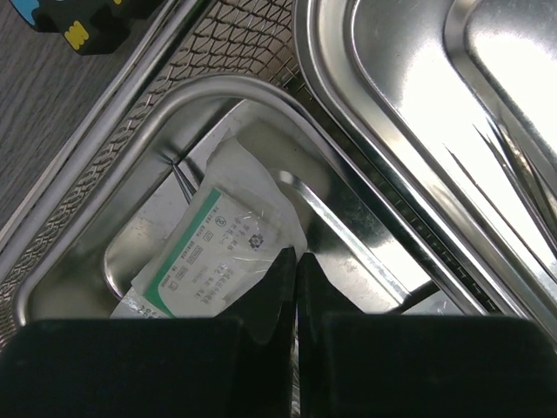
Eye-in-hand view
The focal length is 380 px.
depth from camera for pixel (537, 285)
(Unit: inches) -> Approx. 5.5 inches.
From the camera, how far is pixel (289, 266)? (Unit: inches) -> Approx. 4.7 inches.
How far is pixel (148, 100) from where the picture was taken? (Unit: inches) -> Approx. 3.9 inches.
